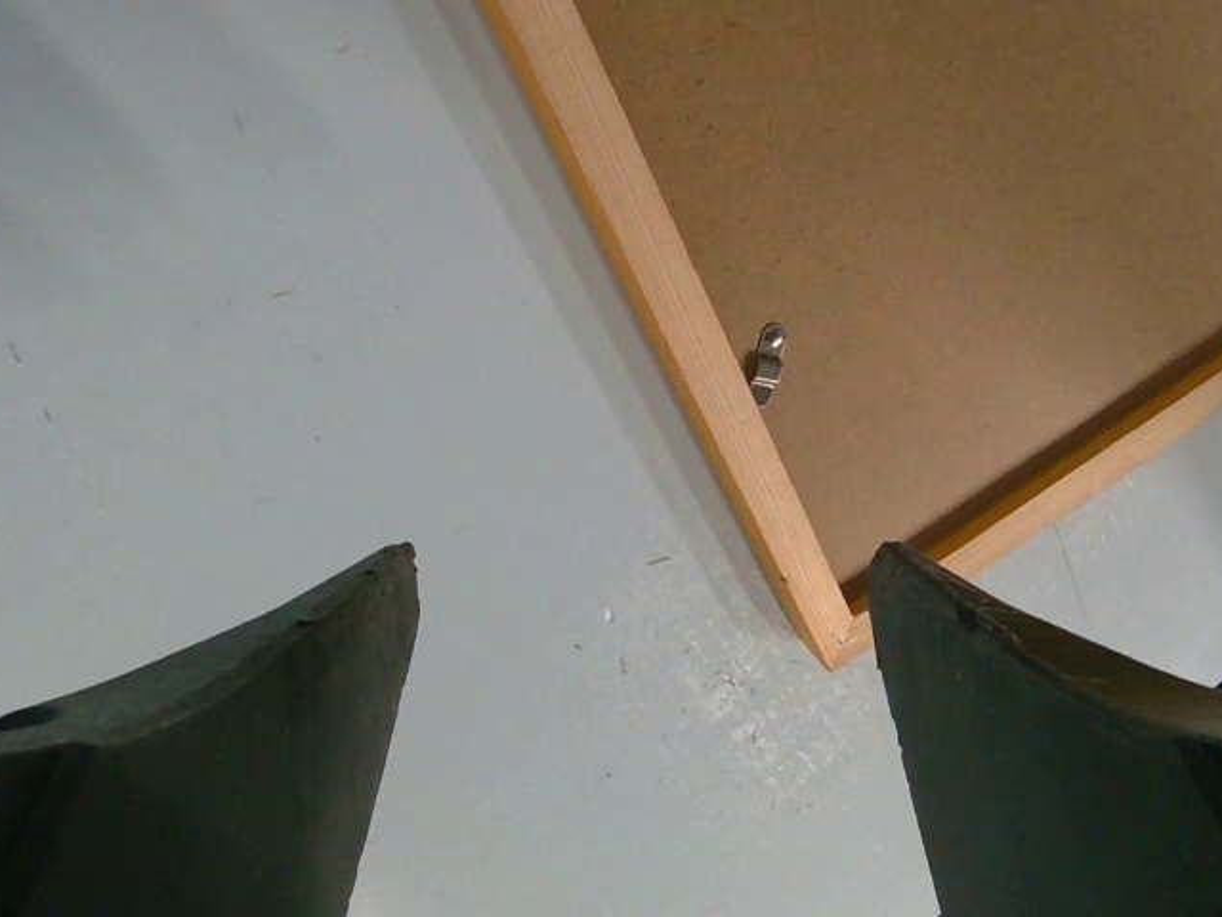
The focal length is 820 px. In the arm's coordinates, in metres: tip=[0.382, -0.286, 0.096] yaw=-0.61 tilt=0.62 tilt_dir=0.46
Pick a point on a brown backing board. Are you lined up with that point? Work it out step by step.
Brown backing board: at (1011, 190)
Spot straight below the gripper: (544, 434)
Offset right in the image ≈ 0.137 m
Offset up in the image ≈ 0.062 m
Image right, in the arm's axes = (cos(yaw), sin(yaw)) = (cos(-0.61), sin(-0.61)) = (0.820, -0.573)
Image up, in the arm's axes = (-sin(yaw), cos(yaw)) = (0.573, 0.820)
Move = offset right × image right + offset up × image up = 0.137 × (0.820, -0.573) + 0.062 × (0.573, 0.820) = (0.148, -0.028) m
Target = tip + move = (0.382, -0.286) + (0.148, -0.028) = (0.530, -0.314) m
Distance to move = √(0.148² + (-0.028)²) = 0.151 m
Lined up (within 0.02 m)? 0.151 ≥ 0.02, so no
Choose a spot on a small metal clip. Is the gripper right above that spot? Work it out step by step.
Small metal clip: at (770, 344)
Spot straight below the gripper: (544, 434)
Offset right in the image ≈ 0.063 m
Offset up in the image ≈ 0.022 m
Image right, in the arm's axes = (cos(yaw), sin(yaw)) = (cos(-0.61), sin(-0.61)) = (0.820, -0.573)
Image up, in the arm's axes = (-sin(yaw), cos(yaw)) = (0.573, 0.820)
Move = offset right × image right + offset up × image up = 0.063 × (0.820, -0.573) + 0.022 × (0.573, 0.820) = (0.064, -0.018) m
Target = tip + move = (0.382, -0.286) + (0.064, -0.018) = (0.446, -0.304) m
Distance to move = √(0.064² + (-0.018)²) = 0.066 m
Lined up (within 0.02 m)? 0.066 ≥ 0.02, so no
